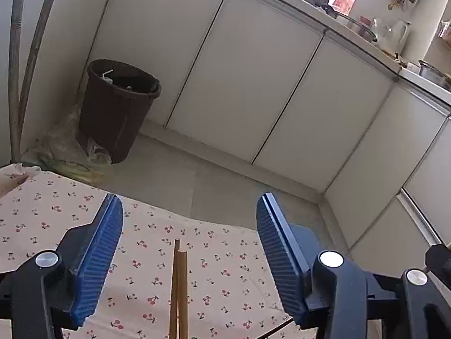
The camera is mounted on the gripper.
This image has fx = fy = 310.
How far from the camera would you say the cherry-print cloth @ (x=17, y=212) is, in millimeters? 407 millimeters
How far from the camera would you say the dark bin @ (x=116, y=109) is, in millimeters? 919 millimeters
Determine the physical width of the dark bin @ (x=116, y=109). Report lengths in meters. 0.21 meters
